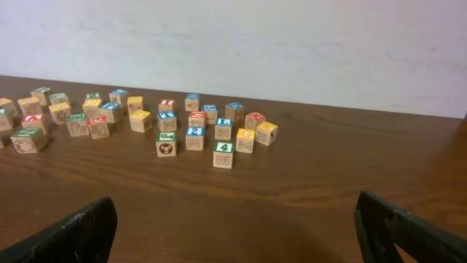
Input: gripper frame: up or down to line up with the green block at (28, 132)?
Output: Go down.
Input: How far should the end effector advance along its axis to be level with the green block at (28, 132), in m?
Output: It's 0.261 meters.
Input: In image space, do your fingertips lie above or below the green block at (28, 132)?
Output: In the frame, the fingertips are below the green block at (28, 132).
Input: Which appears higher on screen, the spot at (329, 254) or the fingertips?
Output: In the shot, the fingertips appear higher than the spot at (329, 254).
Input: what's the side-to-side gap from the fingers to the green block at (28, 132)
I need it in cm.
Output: 32.3 centimeters left, more or less.
